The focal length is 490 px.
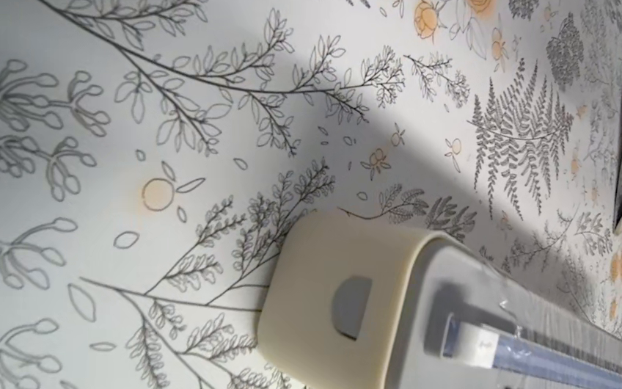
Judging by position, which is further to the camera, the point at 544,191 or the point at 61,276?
the point at 544,191

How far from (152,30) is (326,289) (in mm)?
87

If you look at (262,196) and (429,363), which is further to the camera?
(262,196)

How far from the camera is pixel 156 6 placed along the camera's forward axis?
141 mm

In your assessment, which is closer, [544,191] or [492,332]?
[492,332]

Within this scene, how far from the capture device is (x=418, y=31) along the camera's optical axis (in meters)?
0.222

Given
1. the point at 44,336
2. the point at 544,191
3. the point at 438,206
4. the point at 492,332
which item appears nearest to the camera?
the point at 44,336

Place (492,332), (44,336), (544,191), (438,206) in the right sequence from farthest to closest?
1. (544,191)
2. (438,206)
3. (492,332)
4. (44,336)

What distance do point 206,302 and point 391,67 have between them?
0.117 meters

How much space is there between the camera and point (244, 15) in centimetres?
16.0

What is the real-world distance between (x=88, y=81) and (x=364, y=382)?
10.4cm

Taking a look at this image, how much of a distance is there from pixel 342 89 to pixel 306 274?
0.070 m

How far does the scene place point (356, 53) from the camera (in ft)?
0.643

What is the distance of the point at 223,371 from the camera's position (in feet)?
0.564

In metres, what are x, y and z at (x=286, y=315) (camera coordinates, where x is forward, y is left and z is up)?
(0.167, 0.006, -0.036)

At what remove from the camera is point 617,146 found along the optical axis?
451 mm

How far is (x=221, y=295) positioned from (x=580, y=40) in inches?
13.55

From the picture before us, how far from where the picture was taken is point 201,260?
161mm

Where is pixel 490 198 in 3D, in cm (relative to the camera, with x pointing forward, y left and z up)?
(28.5, -10.8, -0.2)

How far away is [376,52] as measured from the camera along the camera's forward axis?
0.671 feet

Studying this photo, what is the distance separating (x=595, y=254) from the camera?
1.403 feet

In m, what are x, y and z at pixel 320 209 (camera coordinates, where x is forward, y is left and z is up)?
(0.192, -0.005, -0.005)

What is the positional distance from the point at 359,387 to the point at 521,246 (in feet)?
0.707
